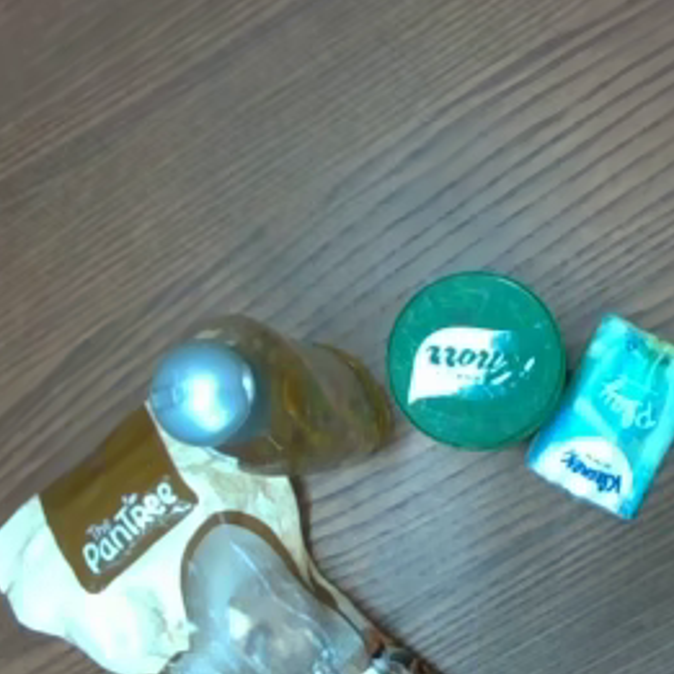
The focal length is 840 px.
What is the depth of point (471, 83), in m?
0.390
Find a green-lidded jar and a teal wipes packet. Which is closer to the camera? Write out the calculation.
Green-lidded jar: at (479, 360), depth ≈ 29.9 cm
Teal wipes packet: at (597, 450), depth ≈ 35.2 cm
Compare the depths: 29.9 < 35.2
Answer: green-lidded jar
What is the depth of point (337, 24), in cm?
40.2
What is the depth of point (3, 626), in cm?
43.1
